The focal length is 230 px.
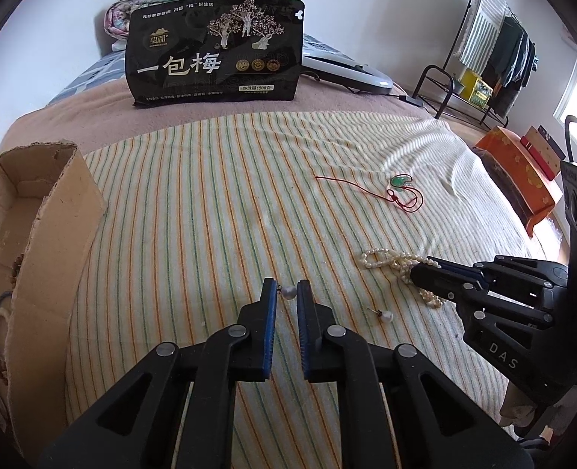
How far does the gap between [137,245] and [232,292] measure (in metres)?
0.074

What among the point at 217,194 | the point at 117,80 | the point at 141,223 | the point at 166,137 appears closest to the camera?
the point at 141,223

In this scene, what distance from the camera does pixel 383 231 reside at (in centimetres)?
17.7

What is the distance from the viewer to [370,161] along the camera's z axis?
0.223m

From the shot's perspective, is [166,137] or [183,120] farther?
[183,120]

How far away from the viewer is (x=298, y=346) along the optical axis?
0.120m

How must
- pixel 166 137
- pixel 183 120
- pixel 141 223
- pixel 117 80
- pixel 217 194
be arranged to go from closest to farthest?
pixel 141 223
pixel 217 194
pixel 166 137
pixel 183 120
pixel 117 80

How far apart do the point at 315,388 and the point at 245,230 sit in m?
0.111

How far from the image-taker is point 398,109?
1.168 ft

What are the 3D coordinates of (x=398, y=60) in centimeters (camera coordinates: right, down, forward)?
(93.5, -144.5, 136.4)

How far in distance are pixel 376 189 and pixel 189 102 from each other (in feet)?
0.835

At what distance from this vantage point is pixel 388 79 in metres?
0.387

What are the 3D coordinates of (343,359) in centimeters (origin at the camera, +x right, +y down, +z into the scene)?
(1.8, 4.1, 6.7)

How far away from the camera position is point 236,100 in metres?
0.269

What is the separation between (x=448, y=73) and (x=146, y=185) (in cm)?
225.8

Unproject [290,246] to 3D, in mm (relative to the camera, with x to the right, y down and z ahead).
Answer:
(1, 8, 155)

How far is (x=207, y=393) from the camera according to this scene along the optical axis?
0.050m

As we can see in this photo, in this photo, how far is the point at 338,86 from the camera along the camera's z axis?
35.9 centimetres

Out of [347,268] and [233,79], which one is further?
[233,79]

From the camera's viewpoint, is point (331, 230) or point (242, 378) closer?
point (242, 378)

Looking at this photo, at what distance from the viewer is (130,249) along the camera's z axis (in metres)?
0.131

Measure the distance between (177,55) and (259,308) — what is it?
30.4cm
